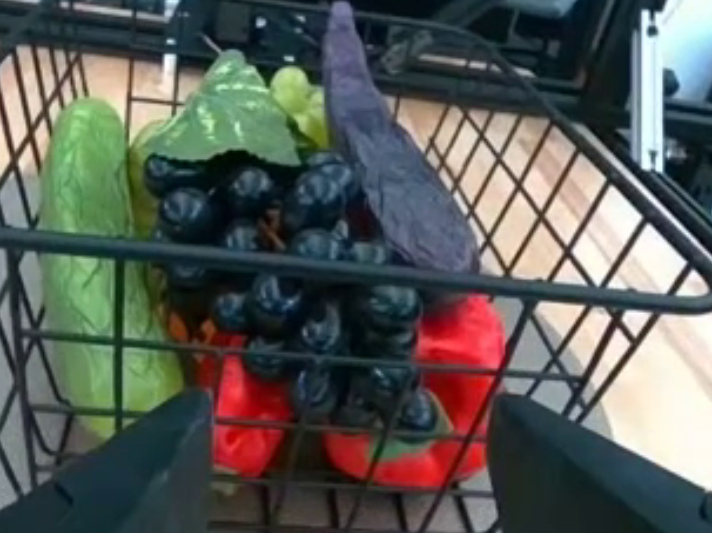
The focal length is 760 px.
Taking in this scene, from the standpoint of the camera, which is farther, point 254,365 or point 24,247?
point 254,365

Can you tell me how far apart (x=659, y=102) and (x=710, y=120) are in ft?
0.315

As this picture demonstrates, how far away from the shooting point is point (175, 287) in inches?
10.00

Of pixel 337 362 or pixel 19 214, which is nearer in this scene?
pixel 337 362

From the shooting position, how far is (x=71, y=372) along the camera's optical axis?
9.44 inches

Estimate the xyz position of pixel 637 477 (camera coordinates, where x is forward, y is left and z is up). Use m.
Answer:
(0.076, -0.027, -0.021)

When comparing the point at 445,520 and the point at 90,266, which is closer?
the point at 90,266

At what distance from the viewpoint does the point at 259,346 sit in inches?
9.69

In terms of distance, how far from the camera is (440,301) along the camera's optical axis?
0.270 metres

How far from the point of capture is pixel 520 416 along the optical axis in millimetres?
93

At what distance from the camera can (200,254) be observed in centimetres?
18.2

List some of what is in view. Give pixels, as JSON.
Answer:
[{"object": "cucumber", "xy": [88, 266]}]

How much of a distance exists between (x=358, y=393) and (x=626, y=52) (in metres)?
0.638

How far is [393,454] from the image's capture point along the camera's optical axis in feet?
0.876

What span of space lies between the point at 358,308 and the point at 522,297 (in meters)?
0.055

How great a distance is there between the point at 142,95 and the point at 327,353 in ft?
1.453

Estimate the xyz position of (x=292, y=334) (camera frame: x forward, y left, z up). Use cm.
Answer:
(24.4, 2.1, -2.2)

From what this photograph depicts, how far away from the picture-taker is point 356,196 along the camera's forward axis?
0.279 m
